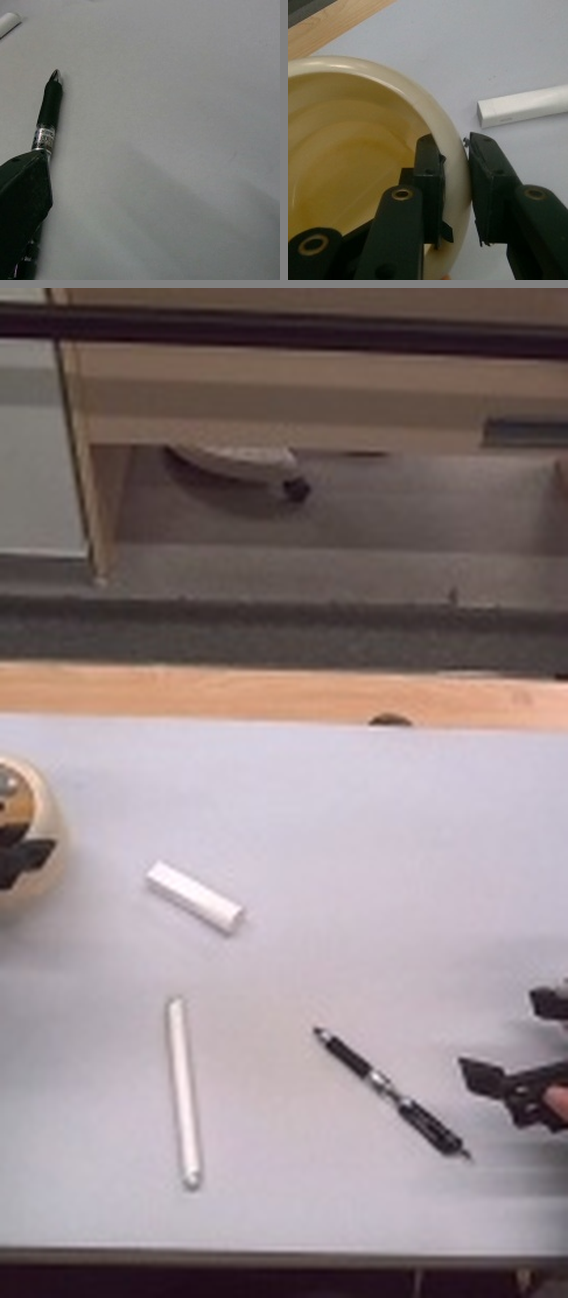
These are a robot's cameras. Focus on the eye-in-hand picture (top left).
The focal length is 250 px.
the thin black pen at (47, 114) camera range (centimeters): 16.3
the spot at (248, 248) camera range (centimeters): 10.5
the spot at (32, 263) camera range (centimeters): 12.2
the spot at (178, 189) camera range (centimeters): 12.7
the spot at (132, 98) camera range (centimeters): 16.7
